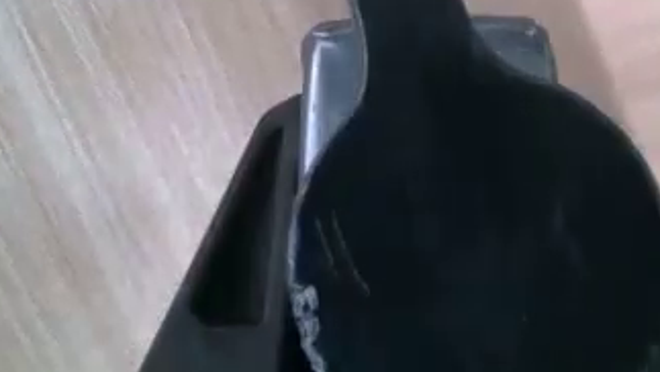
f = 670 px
Query: Find the distance between the spot at pixel (62, 7) and the camera. Use cm.
Result: 29.1cm.
Query: Tell me the distance from the camera to the spot at pixel (103, 133). Use cm.
Result: 29.6cm.
Query: Please tell me the depth of the spot at pixel (166, 41) as seen from the camera. Use cm.
Result: The spot at pixel (166, 41) sits about 31.1cm away.
